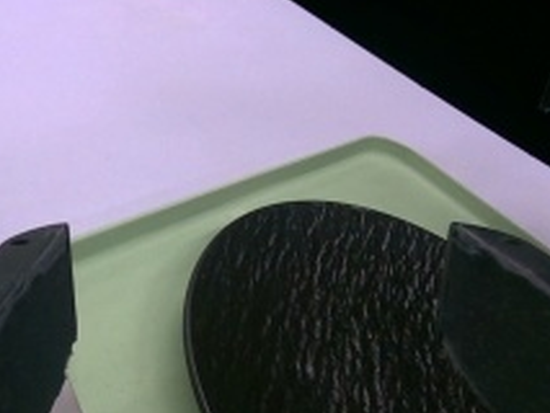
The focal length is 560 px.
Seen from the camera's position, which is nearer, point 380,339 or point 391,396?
point 391,396

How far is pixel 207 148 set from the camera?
1.187 ft

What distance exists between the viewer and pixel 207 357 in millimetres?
206

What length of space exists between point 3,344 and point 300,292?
20.9 centimetres

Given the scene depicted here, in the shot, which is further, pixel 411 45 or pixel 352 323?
pixel 411 45

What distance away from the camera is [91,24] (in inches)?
17.09

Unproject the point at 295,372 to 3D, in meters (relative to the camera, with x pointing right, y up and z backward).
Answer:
(0.008, -0.068, -0.230)

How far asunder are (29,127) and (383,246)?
210mm

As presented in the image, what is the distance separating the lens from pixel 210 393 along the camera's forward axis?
0.192 metres

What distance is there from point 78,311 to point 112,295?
0.057 feet

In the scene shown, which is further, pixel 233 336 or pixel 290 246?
pixel 290 246

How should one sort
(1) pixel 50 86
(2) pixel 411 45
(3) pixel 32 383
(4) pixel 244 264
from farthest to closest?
(2) pixel 411 45 → (1) pixel 50 86 → (4) pixel 244 264 → (3) pixel 32 383

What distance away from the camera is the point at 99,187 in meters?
0.292

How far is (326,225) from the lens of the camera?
305mm

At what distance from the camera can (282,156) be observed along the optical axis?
39.0 centimetres

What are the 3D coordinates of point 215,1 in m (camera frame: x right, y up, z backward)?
(-0.063, 0.212, -0.580)

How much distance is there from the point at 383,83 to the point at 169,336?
41.4cm

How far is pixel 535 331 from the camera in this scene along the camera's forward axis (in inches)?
3.17

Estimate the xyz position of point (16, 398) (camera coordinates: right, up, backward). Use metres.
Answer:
(-0.034, -0.025, -0.069)

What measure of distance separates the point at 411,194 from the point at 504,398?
0.329 metres

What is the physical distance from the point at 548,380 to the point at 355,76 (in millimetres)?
509

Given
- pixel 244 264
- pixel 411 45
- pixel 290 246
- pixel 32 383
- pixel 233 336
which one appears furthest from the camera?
pixel 411 45

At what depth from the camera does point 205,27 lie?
51.7 centimetres
